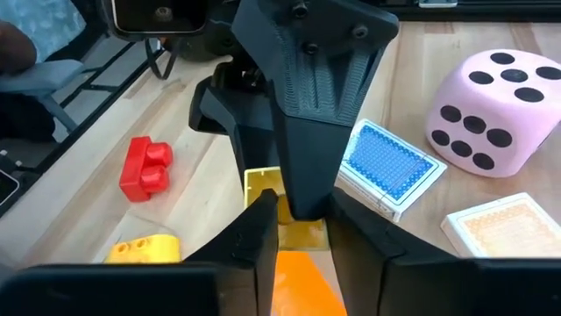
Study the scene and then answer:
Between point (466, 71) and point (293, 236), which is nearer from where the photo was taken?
point (293, 236)

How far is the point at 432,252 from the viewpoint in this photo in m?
0.062

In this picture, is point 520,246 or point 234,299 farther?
point 520,246

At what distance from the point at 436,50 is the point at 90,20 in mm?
2950

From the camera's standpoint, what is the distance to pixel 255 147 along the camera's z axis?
0.145m

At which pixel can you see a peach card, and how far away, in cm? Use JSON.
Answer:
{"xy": [503, 229], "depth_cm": 20.2}

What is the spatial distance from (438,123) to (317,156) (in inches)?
7.62

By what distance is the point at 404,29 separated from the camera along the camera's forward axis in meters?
0.424

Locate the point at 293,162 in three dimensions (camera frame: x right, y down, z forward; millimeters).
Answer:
(5, 2, 100)

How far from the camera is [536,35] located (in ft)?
1.205

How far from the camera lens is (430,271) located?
0.045 meters

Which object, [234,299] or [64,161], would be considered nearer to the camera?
[234,299]

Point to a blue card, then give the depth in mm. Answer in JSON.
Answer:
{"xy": [385, 167], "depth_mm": 251}

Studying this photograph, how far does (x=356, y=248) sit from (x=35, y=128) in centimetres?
96.5

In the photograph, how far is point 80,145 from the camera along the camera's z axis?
1.189 ft

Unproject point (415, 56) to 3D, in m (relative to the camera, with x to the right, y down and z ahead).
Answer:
(0.182, -0.132, 0.378)

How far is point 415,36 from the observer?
0.408 meters

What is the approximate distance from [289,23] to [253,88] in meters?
0.068

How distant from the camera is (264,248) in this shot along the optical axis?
0.230 ft
